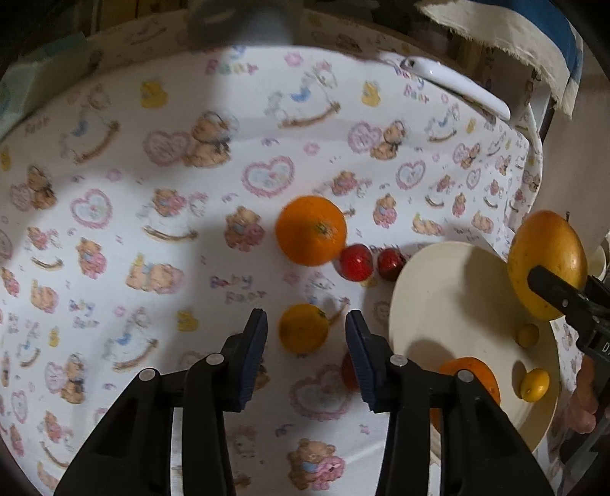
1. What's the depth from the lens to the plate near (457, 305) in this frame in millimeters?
approximately 155 millimeters
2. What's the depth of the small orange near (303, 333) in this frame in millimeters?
approximately 119 millimeters
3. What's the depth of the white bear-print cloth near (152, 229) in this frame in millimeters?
approximately 143 millimeters
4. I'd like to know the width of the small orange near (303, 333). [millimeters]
approximately 28 millimeters
